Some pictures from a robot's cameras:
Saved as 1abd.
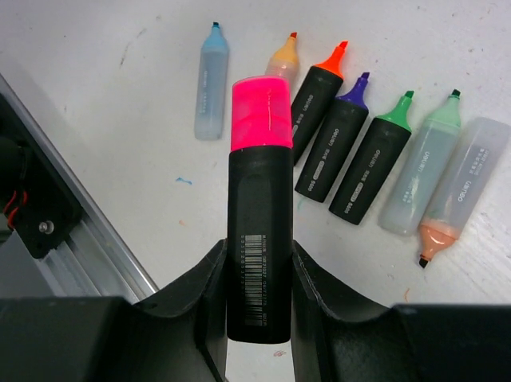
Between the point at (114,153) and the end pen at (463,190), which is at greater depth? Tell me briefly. The point at (114,153), it's more distant.
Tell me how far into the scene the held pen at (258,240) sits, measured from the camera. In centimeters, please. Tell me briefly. That's 11.4 cm.
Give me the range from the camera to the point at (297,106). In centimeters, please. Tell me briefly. Maybe 23.2 cm.
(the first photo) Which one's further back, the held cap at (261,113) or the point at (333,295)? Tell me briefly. the held cap at (261,113)
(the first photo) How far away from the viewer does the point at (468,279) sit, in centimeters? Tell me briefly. It's about 20.2 cm away.
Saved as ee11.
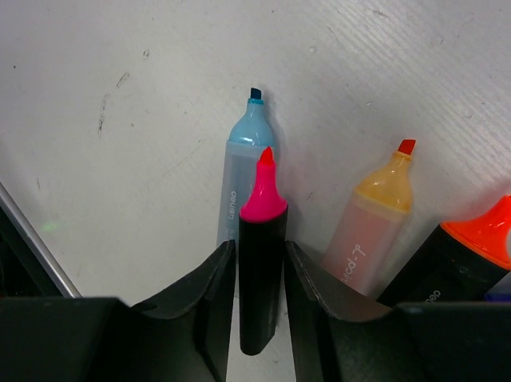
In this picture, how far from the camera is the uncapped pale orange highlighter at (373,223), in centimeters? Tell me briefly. Close to 12.5 cm.
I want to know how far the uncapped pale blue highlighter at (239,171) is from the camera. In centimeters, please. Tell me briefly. The depth is 14.4 cm.
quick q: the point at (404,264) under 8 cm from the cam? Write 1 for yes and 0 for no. 0
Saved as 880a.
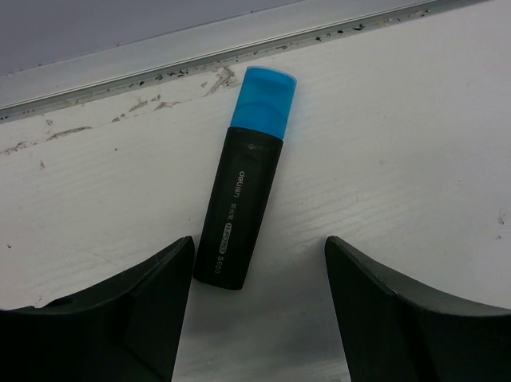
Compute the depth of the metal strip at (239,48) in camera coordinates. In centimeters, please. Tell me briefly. 17.5 cm.
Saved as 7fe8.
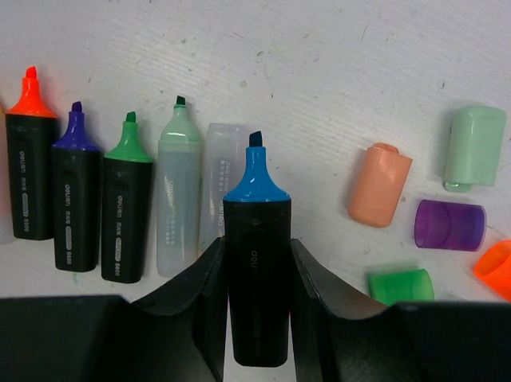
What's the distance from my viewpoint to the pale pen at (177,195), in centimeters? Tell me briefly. Its depth is about 17.4 cm.
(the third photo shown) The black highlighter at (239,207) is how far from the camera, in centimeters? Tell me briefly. 14.2 cm from the camera.
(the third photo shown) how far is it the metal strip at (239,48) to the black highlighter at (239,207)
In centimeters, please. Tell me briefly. roughly 9.5 cm
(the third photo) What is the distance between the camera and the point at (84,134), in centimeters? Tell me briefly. 16.2 cm.
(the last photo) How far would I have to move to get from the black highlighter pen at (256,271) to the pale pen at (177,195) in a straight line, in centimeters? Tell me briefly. Roughly 7.4 cm in a straight line.
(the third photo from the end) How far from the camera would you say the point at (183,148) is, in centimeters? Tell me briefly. Looks like 17.1 cm.
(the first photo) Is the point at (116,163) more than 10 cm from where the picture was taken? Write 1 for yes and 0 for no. 1
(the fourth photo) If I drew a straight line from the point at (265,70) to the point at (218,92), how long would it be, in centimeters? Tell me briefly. Around 2.9 cm.
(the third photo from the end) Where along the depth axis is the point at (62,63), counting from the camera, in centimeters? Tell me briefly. Its depth is about 19.6 cm.
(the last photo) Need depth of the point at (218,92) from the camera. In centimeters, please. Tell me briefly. Around 17.9 cm.
